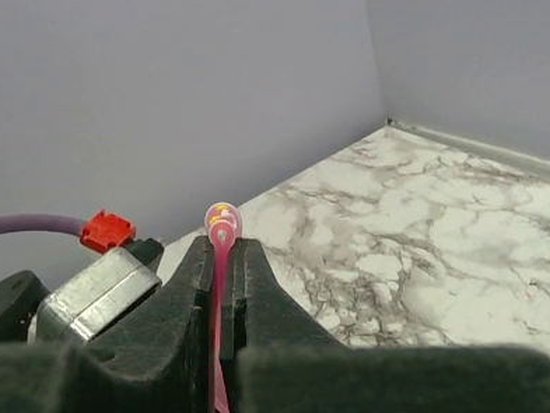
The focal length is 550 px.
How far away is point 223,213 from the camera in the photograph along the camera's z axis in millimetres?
146

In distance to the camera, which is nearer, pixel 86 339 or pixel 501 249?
pixel 86 339

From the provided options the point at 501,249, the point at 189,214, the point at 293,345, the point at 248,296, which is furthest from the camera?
the point at 189,214

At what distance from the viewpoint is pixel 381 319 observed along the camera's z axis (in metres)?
0.572

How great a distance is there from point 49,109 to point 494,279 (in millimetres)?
558

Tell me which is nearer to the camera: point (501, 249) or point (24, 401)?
point (24, 401)

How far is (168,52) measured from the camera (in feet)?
2.427

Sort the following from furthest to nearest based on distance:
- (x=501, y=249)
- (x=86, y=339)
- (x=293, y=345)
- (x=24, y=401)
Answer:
(x=501, y=249) → (x=86, y=339) → (x=293, y=345) → (x=24, y=401)

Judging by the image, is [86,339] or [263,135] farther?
[263,135]

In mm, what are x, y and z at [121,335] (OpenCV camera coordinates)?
(-24, 20, 84)

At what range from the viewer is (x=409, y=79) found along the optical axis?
0.891 metres

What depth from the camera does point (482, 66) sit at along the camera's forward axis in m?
0.757

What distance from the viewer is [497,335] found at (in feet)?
1.706

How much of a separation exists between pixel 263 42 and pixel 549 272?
1.616 ft

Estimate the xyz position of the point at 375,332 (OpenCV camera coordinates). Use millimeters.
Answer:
(100, 125, 559)

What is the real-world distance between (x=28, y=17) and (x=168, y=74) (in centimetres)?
19.3

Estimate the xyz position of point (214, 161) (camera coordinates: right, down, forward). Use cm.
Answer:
(-9.2, -6.9, 83.5)

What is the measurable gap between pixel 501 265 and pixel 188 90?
18.29 inches

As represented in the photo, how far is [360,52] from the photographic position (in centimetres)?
91.5

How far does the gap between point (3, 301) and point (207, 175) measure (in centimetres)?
58.4

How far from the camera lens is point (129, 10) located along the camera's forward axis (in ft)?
2.275

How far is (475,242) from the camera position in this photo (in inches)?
24.95

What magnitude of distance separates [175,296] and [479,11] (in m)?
0.730
